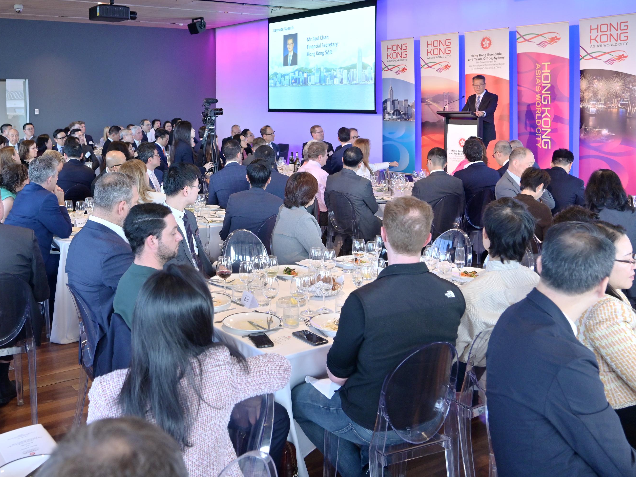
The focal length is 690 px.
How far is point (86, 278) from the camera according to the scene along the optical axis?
12.2ft

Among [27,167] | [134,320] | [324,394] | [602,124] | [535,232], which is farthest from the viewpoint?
[602,124]

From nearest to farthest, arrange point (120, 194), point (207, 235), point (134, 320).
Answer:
1. point (134, 320)
2. point (120, 194)
3. point (207, 235)

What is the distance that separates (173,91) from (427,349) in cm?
1681

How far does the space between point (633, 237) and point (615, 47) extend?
5.27 meters

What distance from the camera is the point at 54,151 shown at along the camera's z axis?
19.8 ft

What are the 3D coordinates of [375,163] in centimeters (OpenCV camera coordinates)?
(112, -148, 1368)

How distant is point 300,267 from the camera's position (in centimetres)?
458

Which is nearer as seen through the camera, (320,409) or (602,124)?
(320,409)

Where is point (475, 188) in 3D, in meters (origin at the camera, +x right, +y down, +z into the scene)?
(1.64, -0.52, 7.40)

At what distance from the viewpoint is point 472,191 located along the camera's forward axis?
292 inches

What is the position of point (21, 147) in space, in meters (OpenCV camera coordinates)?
(-4.30, -1.32, 9.76)

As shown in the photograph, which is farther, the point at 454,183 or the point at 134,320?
the point at 454,183

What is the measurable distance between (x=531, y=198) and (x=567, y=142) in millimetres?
5063

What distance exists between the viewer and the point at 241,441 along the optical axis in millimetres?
2377

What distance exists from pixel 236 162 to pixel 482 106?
502cm

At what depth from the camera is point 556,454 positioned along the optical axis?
2.23 metres

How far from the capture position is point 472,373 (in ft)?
10.5

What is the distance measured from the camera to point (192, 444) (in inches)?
77.6

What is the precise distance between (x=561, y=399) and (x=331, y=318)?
1.49 metres

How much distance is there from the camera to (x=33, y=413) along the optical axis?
12.9 feet

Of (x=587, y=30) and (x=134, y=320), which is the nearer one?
(x=134, y=320)

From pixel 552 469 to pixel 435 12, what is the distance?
11.0 metres
